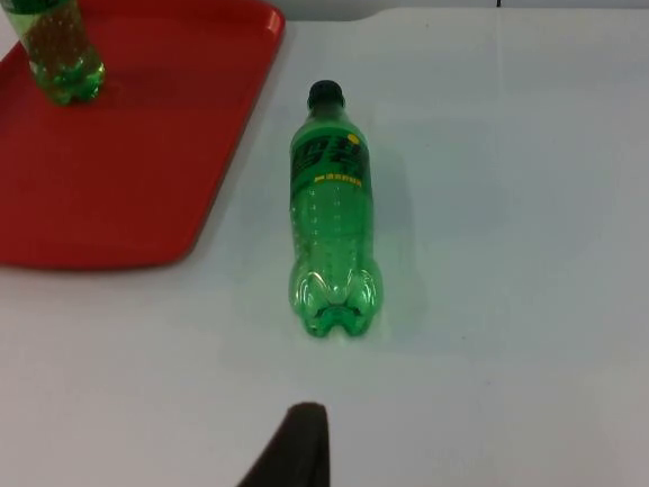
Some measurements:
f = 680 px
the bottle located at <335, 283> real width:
5.8 cm
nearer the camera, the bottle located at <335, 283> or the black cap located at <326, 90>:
The bottle
